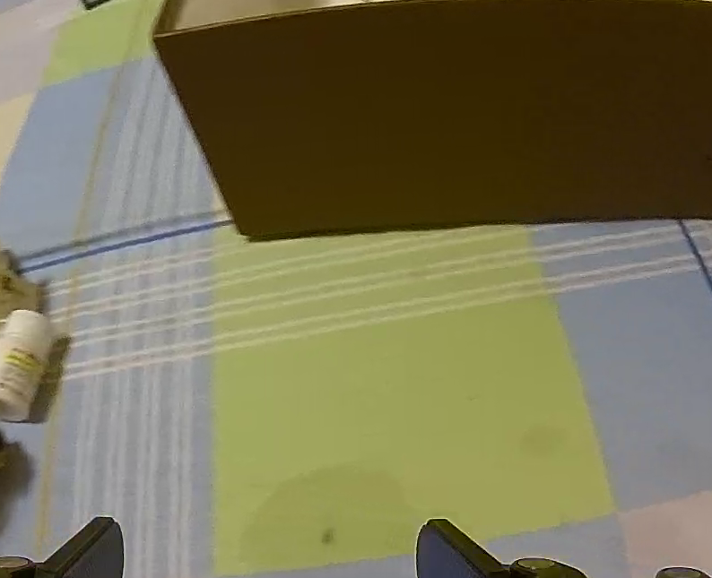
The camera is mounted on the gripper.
### Say the depth of pixel <372, 237>. I need it in cm. Leave out the unit.
30.8

### Say the depth of pixel <495, 12>. I need it in cm. Leave out the unit.
20.8

### Say the depth of pixel <249, 397>. I need it in cm. Leave out the unit.
26.7

### Say the depth of pixel <256, 551>. I need it in cm. Leave out the unit.
22.8

### Say the depth of pixel <190, 39>. I need it in cm. Leave out the unit.
22.2

### Say the depth of pixel <537, 64>. I need it in cm. Leave out the unit.
22.5

